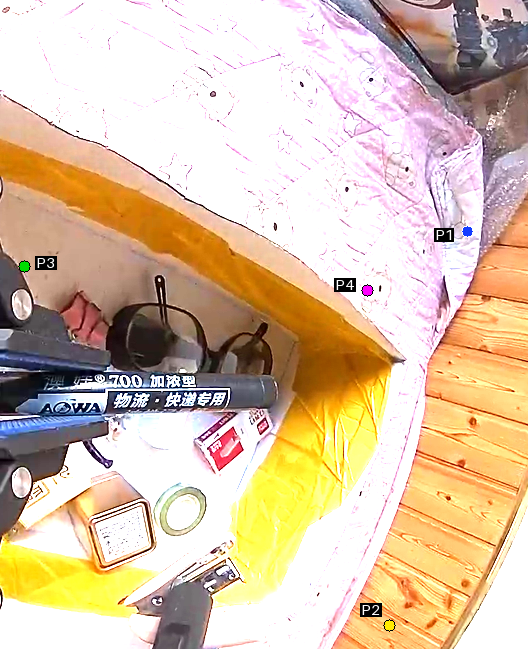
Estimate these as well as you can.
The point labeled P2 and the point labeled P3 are 730 mm apart.
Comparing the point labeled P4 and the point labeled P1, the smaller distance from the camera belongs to the point labeled P4.
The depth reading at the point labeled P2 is 509 mm.
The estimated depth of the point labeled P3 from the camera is 211 mm.
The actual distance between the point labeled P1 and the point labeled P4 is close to 256 mm.
